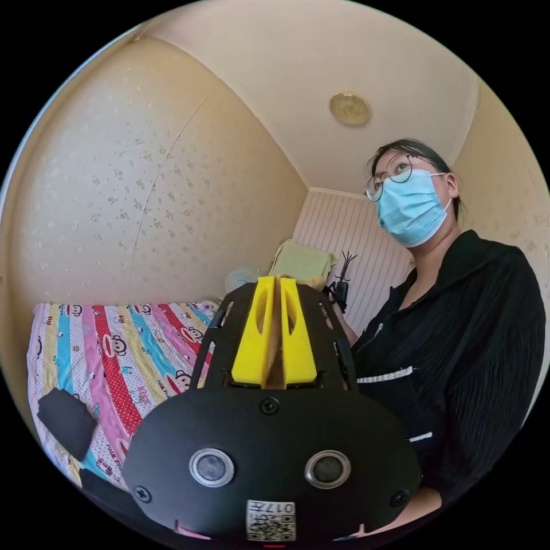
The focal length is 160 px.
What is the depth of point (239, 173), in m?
1.45
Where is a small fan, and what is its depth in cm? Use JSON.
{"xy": [235, 278], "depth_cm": 151.8}
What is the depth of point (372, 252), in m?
2.35
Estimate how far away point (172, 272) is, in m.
1.29
